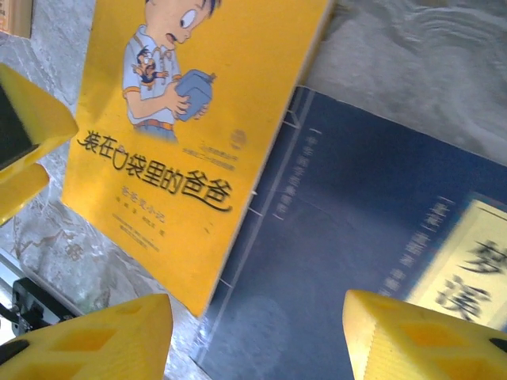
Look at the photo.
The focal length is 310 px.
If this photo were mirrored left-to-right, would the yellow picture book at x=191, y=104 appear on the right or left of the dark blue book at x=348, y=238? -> Right.
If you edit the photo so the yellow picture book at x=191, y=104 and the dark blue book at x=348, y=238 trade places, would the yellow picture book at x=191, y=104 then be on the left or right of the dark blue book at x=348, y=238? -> Right.
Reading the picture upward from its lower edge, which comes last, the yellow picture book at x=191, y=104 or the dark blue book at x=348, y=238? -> The yellow picture book.
